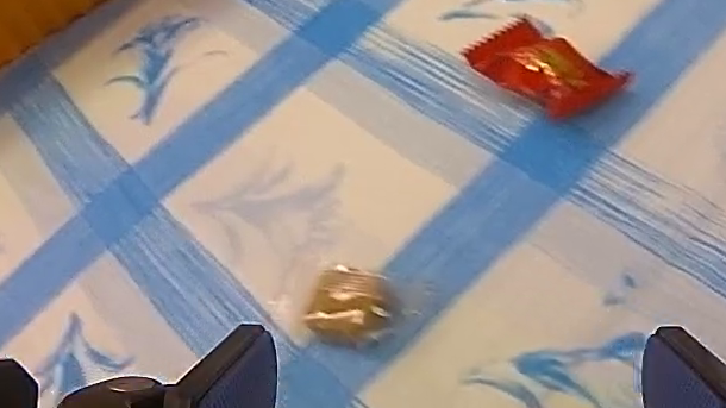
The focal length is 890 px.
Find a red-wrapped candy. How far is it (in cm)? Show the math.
Position in the image: (524, 62)
Edge pixels: (484, 38), (601, 101)
Size in the image = √((601 - 484)² + (101 - 38)²) = 133 px
True size ≈ 4.7 cm
Distance from the camera = focal length × true size / size in the image = 890 × 4.7 / 133 = 31.5 cm
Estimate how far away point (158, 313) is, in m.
0.286
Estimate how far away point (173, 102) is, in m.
0.354
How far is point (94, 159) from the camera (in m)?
0.344
